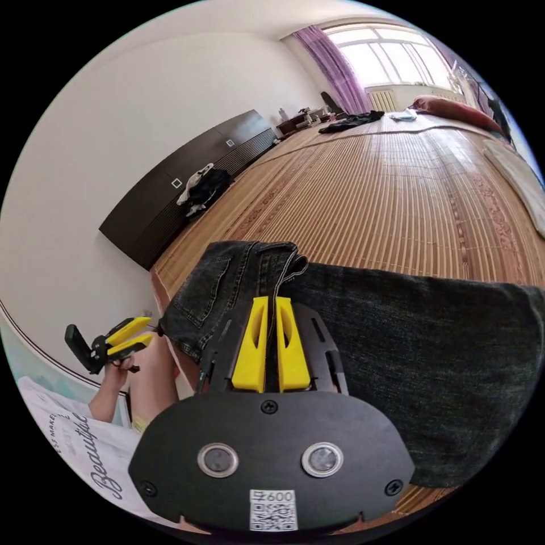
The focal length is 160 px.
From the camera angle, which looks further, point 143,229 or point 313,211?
point 143,229

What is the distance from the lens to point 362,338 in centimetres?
20.8

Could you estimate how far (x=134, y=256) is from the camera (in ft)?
4.365

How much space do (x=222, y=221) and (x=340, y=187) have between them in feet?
2.198

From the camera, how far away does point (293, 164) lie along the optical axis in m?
0.845

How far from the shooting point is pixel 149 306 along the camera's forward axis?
1.598m

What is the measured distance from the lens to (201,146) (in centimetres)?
150.5

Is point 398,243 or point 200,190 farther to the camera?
point 200,190

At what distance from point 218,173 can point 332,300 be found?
1.530m

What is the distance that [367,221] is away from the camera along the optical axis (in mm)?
342

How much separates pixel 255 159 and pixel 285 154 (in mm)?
1179

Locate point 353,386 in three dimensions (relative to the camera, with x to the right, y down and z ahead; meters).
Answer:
(0.110, 0.147, 0.176)

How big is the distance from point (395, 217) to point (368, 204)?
96mm

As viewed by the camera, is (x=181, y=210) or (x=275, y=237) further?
(x=181, y=210)

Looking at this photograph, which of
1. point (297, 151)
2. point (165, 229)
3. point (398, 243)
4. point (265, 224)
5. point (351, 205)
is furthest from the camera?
point (165, 229)

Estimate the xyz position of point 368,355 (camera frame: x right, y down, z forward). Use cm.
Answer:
(13.5, 10.7, 19.0)

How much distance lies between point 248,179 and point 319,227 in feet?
3.609

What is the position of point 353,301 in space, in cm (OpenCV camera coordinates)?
(13.3, 3.6, 24.7)

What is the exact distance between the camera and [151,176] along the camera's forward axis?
4.166ft

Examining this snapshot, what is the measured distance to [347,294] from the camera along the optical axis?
0.854 ft

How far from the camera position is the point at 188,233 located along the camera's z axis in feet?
3.946

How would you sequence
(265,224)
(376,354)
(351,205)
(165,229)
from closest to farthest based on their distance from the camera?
(376,354) → (351,205) → (265,224) → (165,229)

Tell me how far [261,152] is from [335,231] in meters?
2.506
